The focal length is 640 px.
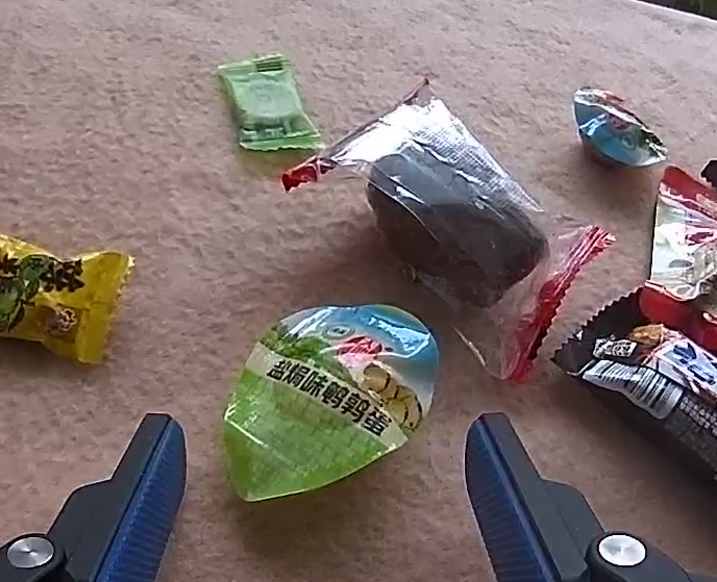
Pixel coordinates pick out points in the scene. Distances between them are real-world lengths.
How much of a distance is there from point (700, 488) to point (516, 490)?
0.087 meters

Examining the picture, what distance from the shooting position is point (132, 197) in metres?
0.164

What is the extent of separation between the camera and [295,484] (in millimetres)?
116

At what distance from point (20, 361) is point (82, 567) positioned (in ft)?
0.237

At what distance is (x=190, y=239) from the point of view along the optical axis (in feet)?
0.524

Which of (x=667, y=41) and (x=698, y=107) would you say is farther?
(x=667, y=41)

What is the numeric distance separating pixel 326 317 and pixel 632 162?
13.0cm

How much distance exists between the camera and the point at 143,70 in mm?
196

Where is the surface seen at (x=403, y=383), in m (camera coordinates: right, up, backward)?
(0.009, -0.019, -0.130)

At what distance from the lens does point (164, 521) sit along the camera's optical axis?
0.331 ft

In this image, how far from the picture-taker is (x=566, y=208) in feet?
0.660

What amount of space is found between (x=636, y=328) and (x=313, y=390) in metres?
0.094

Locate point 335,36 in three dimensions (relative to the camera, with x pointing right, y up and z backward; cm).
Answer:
(-0.8, 9.6, -22.9)

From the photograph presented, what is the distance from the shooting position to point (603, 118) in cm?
20.9

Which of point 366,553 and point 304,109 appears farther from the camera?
point 304,109

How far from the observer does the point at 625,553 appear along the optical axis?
0.077 metres

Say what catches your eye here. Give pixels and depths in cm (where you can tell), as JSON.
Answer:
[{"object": "green quail-egg cup", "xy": [326, 397], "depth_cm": 12.5}, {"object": "clear-wrapped dark cake", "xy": [447, 217]}, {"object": "yellow candy", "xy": [27, 293], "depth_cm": 13.0}, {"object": "green candy", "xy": [267, 104], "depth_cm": 19.0}]

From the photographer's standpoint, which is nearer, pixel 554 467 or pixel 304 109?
pixel 554 467
